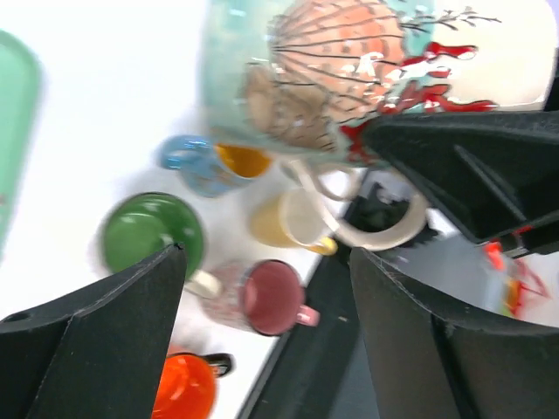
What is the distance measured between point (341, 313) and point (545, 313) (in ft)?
2.970

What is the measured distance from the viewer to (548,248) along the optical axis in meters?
0.156

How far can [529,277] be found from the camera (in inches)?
41.84

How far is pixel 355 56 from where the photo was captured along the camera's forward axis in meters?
0.130

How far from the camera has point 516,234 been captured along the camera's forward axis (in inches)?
6.19

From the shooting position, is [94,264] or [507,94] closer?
[507,94]

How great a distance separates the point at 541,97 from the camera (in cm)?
13.3

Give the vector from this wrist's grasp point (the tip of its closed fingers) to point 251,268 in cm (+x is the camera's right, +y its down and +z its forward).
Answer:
(-2.4, 4.5, 23.8)

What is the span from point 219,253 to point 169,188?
0.114 metres

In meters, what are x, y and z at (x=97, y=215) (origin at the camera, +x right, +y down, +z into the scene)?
(-0.215, 0.002, 0.407)

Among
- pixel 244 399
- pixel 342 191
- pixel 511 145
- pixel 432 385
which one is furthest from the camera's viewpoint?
pixel 342 191

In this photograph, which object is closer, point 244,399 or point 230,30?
point 230,30

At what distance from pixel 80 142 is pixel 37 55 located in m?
0.110

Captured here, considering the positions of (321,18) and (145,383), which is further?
(321,18)

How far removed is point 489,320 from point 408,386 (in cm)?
2.6

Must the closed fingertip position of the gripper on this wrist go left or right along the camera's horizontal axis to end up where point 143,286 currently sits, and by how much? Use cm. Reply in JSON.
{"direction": "left", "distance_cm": 3.7}

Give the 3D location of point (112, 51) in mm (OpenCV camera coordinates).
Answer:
(-217, -213, 446)

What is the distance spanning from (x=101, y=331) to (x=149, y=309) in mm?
29

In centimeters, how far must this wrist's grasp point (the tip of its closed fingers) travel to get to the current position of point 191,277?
22.4

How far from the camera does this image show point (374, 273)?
0.111 meters

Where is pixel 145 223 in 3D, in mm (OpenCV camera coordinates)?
(-161, 13, 416)

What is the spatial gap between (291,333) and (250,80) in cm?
46.6

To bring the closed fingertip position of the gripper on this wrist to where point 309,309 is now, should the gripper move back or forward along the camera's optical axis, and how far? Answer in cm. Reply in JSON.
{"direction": "forward", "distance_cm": 27.8}

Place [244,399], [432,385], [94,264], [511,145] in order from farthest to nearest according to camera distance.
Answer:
[244,399], [94,264], [511,145], [432,385]

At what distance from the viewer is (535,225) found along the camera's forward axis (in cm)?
14.4

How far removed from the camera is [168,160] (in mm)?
415

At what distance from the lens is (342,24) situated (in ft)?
0.427
